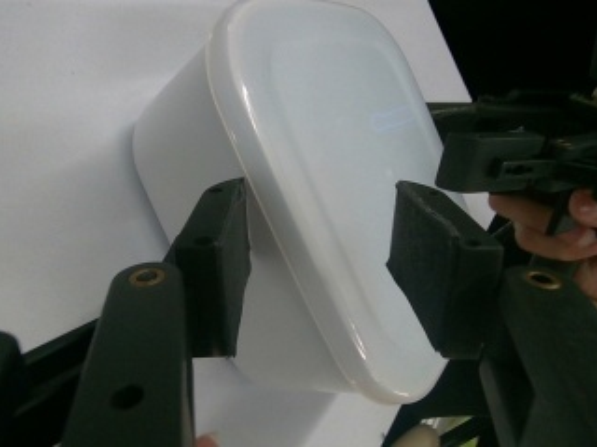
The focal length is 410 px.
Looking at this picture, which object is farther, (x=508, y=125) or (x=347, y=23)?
(x=508, y=125)

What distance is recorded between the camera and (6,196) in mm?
111

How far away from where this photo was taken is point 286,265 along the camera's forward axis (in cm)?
10.9

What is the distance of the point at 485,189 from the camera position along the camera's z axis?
6.49 inches

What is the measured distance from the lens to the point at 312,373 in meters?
0.121

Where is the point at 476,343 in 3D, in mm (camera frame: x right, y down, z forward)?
(35, 24, 80)

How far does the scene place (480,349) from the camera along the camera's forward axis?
0.261 ft

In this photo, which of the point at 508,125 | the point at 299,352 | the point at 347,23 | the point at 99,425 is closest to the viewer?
the point at 99,425

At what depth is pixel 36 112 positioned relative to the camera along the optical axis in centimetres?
12.3

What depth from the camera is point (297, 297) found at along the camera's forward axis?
0.112 metres

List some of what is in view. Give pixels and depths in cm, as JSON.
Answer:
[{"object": "translucent white plastic lidded box", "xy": [338, 187], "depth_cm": 11.7}]

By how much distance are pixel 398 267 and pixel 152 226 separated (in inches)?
3.41

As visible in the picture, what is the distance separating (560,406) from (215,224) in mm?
61

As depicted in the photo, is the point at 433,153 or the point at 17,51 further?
the point at 433,153

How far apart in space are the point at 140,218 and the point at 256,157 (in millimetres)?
60

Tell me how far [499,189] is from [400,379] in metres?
0.096

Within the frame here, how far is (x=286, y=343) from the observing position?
12.3 centimetres

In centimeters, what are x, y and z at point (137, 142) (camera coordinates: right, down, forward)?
(-5.4, -2.7, 13.6)
